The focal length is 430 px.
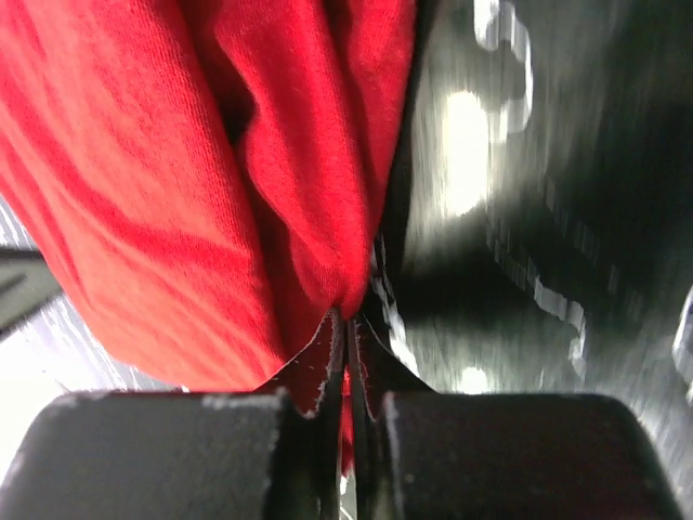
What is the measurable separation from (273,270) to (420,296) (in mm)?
48

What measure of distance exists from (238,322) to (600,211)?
11.1 centimetres

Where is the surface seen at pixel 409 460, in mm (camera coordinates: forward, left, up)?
(31, -4, -15)

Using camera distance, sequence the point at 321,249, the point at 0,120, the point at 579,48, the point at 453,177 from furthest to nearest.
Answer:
the point at 0,120 → the point at 321,249 → the point at 453,177 → the point at 579,48

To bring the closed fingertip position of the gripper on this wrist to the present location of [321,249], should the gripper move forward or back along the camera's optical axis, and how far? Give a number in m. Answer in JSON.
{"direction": "back", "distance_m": 0.023}

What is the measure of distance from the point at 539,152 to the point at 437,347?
0.068 m

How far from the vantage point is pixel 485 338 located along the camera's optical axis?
4.81 inches

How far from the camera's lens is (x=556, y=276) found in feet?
0.332

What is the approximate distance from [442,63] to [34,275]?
28.2 cm

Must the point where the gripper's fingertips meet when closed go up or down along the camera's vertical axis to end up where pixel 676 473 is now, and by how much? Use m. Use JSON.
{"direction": "down", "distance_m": 0.033}

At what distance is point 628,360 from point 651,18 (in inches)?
2.83

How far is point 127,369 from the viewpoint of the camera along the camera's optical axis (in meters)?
0.377

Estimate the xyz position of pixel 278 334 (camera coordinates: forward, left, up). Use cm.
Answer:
(14.6, 2.5, -2.4)

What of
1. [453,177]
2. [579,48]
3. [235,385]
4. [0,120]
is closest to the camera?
[579,48]

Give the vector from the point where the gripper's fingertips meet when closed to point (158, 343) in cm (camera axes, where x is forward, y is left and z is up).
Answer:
(4.8, 8.8, -1.8)

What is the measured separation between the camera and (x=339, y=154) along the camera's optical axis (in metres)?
0.110

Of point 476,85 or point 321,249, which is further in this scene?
point 321,249

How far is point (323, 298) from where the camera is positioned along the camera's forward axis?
137 millimetres

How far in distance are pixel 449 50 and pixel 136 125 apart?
96 mm

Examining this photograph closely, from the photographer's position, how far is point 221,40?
10.7 centimetres

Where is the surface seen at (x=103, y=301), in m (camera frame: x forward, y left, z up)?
(0.205, 0.121, -0.018)

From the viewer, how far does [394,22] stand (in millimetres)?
92

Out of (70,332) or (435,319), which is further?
(70,332)

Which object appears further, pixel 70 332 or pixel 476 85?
pixel 70 332

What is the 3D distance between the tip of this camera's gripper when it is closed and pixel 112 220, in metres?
0.100

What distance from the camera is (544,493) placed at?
30mm

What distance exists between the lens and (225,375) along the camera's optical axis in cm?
17.4
